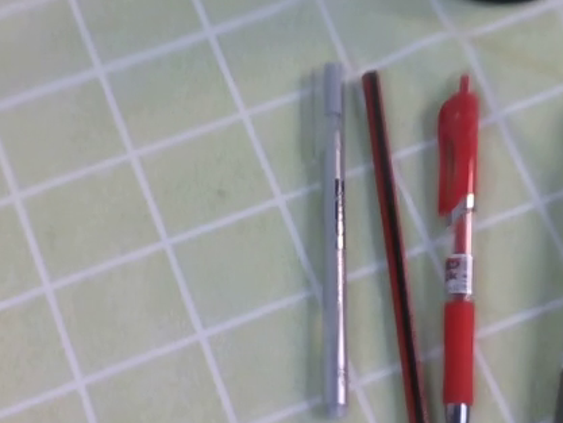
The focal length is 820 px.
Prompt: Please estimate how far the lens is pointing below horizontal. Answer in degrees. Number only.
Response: 72

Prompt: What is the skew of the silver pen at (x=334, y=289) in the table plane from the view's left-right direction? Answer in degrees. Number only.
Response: 89

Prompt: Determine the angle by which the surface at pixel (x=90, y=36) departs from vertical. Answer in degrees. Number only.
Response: 90

